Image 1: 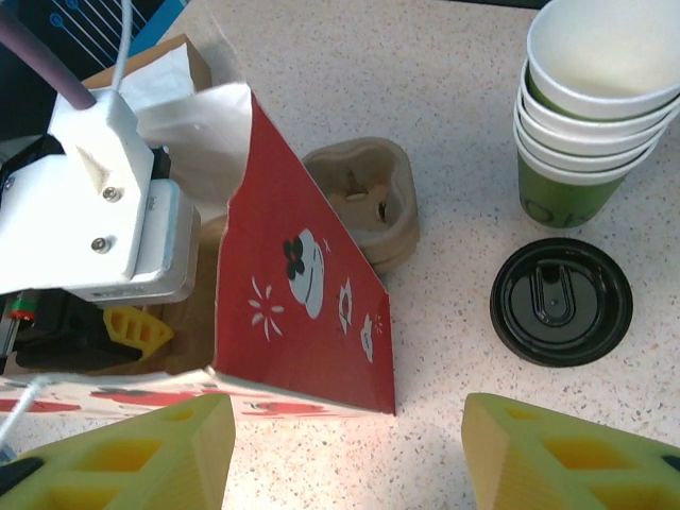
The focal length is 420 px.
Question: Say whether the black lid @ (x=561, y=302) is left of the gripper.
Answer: No

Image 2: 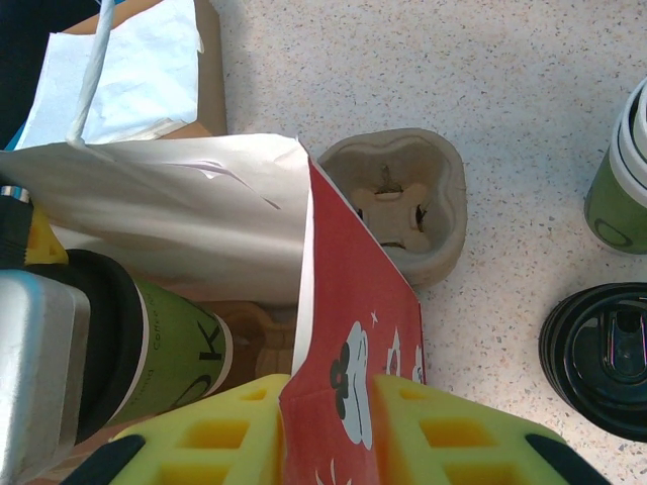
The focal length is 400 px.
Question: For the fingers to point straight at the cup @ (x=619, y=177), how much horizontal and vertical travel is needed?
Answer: 16.1 cm to the right; 1.1 cm up

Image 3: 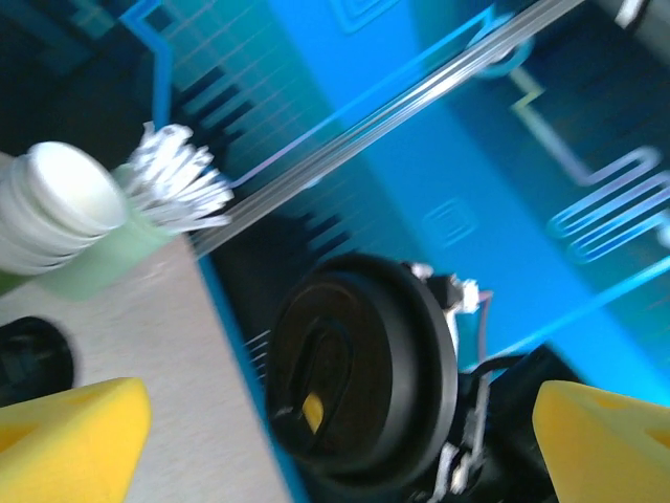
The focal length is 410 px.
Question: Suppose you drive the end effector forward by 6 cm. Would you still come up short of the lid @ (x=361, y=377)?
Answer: No

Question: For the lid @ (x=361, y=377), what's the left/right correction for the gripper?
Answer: 0.7 cm to the right

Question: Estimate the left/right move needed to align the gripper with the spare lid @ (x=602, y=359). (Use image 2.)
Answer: 16.9 cm to the right

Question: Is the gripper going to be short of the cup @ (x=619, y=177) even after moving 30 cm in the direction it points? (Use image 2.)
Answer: No

